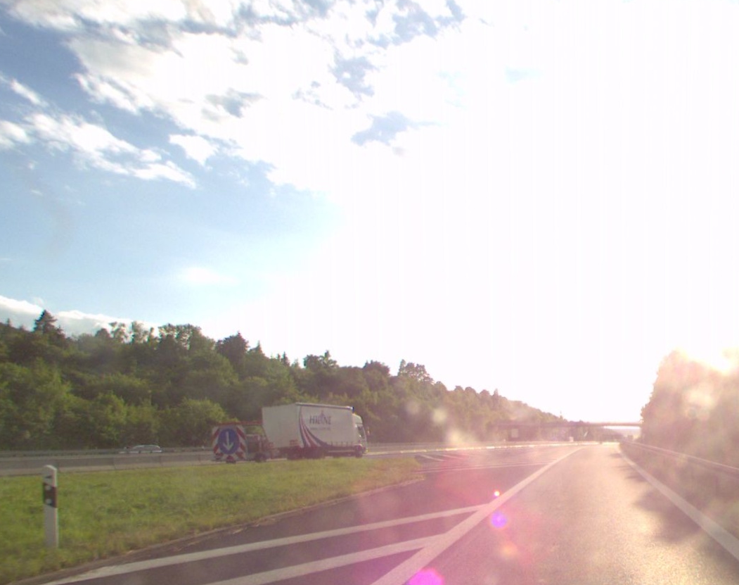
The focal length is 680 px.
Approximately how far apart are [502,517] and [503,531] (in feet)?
5.42

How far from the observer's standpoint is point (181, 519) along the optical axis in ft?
37.8

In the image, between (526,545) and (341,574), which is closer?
(341,574)

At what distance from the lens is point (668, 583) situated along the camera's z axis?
19.0ft

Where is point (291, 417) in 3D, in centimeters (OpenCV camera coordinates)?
(-452, 783, 4553)

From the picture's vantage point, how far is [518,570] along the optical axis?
6.92m

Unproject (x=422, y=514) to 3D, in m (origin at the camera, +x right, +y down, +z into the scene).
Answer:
(0.96, 3.97, 12.30)

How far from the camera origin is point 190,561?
8597 mm

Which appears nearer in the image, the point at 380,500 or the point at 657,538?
the point at 657,538

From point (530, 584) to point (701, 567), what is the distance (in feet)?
6.69

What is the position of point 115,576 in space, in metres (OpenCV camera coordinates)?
(-2.60, 3.01, 7.87)

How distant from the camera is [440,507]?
1337 centimetres

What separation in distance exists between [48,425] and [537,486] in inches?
2935

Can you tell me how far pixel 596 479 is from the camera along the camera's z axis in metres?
19.1

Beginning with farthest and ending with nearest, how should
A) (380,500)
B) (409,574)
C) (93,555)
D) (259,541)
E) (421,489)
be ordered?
(421,489), (380,500), (259,541), (93,555), (409,574)

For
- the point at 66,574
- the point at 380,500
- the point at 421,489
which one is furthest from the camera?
the point at 421,489

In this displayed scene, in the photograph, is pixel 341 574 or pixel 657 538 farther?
pixel 657 538

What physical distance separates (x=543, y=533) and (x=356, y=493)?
8207mm

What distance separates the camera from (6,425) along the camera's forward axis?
78.9 meters

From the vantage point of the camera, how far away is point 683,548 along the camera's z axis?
24.4 feet

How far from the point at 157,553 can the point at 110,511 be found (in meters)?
2.70

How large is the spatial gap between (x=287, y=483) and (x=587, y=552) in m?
12.4

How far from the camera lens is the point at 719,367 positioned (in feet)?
110
